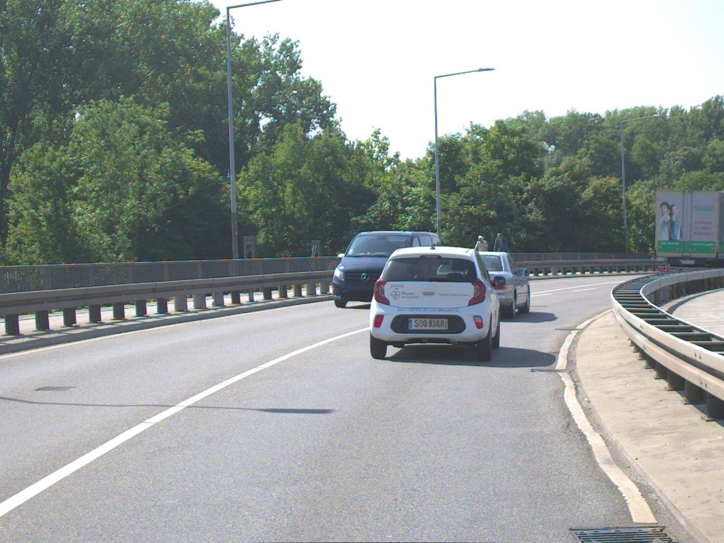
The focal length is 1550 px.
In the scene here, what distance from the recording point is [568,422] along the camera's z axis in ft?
43.0

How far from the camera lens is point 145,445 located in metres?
11.4

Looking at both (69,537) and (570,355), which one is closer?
(69,537)

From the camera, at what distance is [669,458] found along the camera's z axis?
1048 cm

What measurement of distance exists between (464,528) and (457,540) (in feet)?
1.31

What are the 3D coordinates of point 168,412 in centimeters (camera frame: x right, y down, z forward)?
(-170, 123, 1359)

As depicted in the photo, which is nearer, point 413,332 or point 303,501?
point 303,501

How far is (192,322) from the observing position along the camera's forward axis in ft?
94.9

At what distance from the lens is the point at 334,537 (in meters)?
7.97

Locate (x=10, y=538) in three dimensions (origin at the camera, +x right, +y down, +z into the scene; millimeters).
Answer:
(-1783, 1344, 7866)

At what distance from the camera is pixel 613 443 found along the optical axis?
1159 centimetres

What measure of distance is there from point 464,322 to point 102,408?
664cm

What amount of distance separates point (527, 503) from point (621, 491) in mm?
616

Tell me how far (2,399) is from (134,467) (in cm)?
478

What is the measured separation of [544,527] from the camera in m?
8.37

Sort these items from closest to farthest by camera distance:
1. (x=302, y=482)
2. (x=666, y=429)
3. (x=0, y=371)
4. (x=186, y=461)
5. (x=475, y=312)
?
(x=302, y=482) → (x=186, y=461) → (x=666, y=429) → (x=0, y=371) → (x=475, y=312)

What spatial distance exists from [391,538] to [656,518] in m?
1.60

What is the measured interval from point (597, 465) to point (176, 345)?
12.3m

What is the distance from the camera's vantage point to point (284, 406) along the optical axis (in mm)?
14326

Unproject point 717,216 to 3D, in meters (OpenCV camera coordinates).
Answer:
(13.84, -2.15, 60.22)

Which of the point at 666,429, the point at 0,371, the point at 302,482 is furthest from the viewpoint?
the point at 0,371

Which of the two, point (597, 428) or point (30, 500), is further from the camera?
point (597, 428)

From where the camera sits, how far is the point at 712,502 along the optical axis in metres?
8.72
